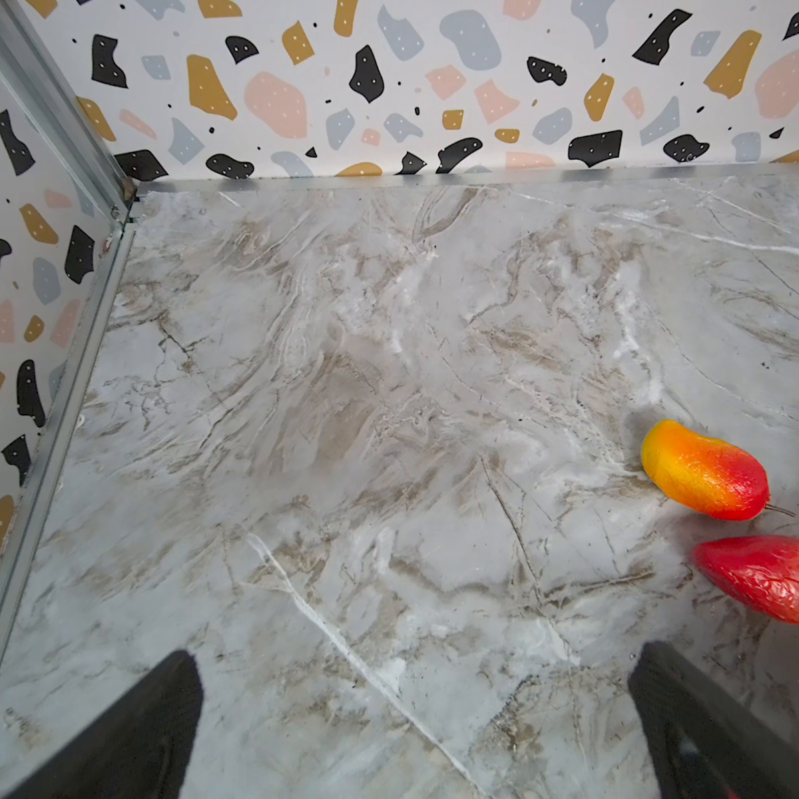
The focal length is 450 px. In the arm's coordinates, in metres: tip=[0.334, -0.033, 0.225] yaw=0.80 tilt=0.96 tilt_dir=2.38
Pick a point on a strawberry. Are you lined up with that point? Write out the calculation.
Strawberry: at (772, 570)
Spot straight below the gripper: (418, 678)
Error right in the picture ≈ 0.209 m
Error up in the picture ≈ 0.050 m
Picture right, in the arm's axes = (cos(yaw), sin(yaw)) = (cos(0.80), sin(0.80)) = (0.697, 0.717)
Picture up, in the arm's axes = (-sin(yaw), cos(yaw)) = (-0.717, 0.697)
Move = error right * picture right + error up * picture up = 0.209 * (0.697, 0.717) + 0.050 * (-0.717, 0.697) = (0.110, 0.185) m
New position = tip + move = (0.334, -0.033) + (0.110, 0.185) = (0.444, 0.152) m
Length of the move = sqrt(0.110^2 + 0.185^2) = 0.215 m
Lined up (within 0.02 m)? 0.215 >= 0.02, so no
